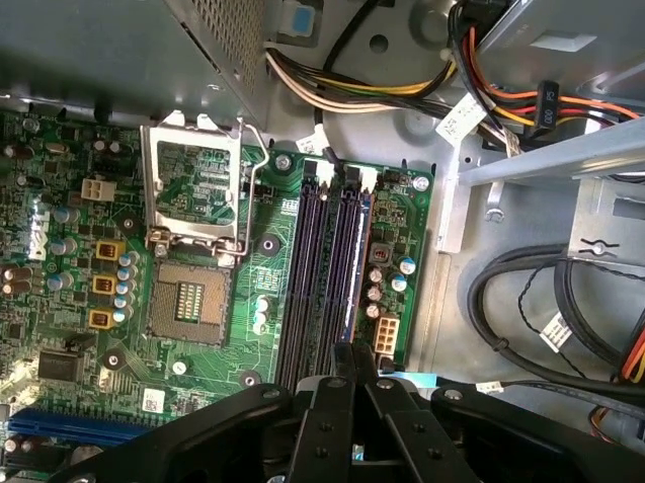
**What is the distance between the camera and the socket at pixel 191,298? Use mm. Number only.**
212

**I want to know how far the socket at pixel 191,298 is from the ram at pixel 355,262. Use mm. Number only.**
91

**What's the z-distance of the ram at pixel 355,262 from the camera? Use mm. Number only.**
187

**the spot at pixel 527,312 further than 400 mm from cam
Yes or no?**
no

